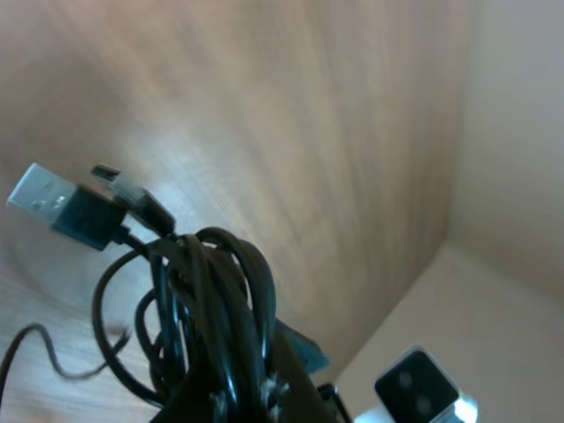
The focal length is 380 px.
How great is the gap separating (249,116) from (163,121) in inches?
2.97

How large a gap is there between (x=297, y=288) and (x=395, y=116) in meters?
0.247

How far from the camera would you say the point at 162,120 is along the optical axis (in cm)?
24.4

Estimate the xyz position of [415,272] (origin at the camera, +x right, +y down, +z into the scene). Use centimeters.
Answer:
(30.1, 13.8, 89.3)

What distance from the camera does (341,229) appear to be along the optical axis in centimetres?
51.6

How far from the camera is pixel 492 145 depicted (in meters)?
0.617

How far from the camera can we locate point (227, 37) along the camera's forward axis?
24.9 centimetres

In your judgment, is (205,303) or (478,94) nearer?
(205,303)

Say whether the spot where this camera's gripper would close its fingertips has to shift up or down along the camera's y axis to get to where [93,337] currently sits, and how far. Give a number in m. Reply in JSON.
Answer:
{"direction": "down", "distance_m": 0.068}

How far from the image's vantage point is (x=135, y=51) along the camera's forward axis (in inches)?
8.28

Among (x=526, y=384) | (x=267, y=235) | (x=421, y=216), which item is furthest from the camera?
(x=526, y=384)

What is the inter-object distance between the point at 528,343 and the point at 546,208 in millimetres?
369

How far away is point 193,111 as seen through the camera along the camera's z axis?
258 mm

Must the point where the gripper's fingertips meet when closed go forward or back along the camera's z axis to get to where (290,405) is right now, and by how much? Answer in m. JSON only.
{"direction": "back", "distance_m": 0.035}

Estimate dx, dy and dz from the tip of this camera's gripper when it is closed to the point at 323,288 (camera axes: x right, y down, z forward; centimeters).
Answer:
(7.0, 8.0, 47.8)

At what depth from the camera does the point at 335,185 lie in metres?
0.445

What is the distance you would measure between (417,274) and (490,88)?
0.495 metres

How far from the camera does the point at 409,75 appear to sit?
0.440 metres

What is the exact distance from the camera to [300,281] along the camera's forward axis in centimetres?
50.4

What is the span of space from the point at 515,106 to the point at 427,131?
11.7 centimetres

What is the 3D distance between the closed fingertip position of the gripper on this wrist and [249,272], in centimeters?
1.9

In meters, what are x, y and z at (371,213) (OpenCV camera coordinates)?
(0.127, 0.003, 0.558)

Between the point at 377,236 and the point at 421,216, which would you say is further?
the point at 421,216

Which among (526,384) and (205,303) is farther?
(526,384)

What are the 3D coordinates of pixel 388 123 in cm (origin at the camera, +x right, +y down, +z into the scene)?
(12.4, -10.3, 46.1)

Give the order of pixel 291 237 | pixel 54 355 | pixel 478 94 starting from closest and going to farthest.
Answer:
pixel 54 355
pixel 291 237
pixel 478 94

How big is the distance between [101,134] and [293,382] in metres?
0.203
